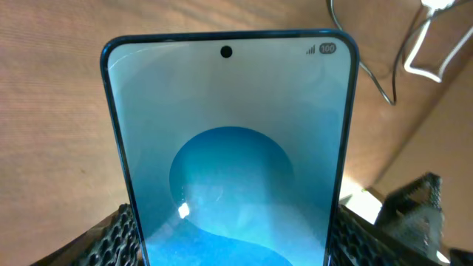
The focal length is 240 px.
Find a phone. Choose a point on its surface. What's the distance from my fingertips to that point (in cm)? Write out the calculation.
Where the fingertips would meet: at (234, 218), depth ≈ 9.5 cm
Phone: at (230, 100), depth ≈ 7.7 cm
Forward = object depth - fingertip depth = 7.7 - 9.5 = -1.8 cm
Right of the fingertips ≈ -0.1 cm
Down from the fingertips ≈ -4.4 cm
Distance = √(forward² + right² + down²) = √((-1.8)² + (-0.1)² + (-4.4)²) = 4.8 cm
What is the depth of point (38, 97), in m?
0.166
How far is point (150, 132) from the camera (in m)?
0.080
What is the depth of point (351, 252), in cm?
7.9
